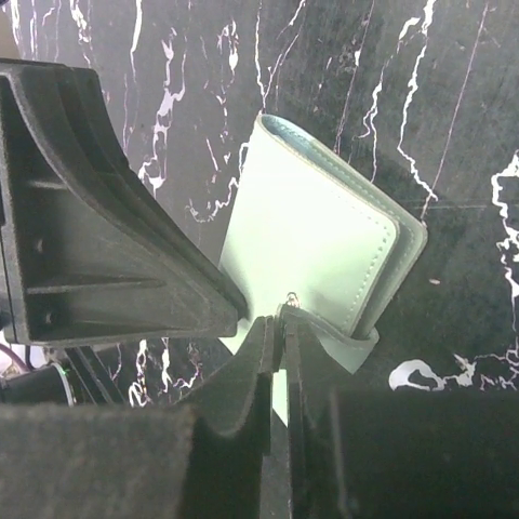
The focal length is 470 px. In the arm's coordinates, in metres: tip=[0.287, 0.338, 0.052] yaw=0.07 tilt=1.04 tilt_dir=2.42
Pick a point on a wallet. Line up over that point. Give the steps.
Wallet: pixel (323, 242)
Going straight down, the gripper lands at: (325, 312)
Error right in the image ≈ 0.002 m
Error up in the image ≈ 0.024 m
Image right, in the arm's axes = (cos(yaw), sin(yaw)) = (cos(0.07), sin(0.07)) = (0.998, 0.070)
Image up, in the arm's axes = (-sin(yaw), cos(yaw)) = (-0.070, 0.998)
Move = error right * image right + error up * image up = 0.002 * (0.998, 0.070) + 0.024 * (-0.070, 0.998) = (0.000, 0.024) m
Target = tip + move = (0.287, 0.338) + (0.000, 0.024) = (0.287, 0.362) m
Distance to move = sqrt(0.000^2 + 0.024^2) = 0.024 m
Lined up before the move (within 0.02 m)? 0.024 >= 0.02, so no
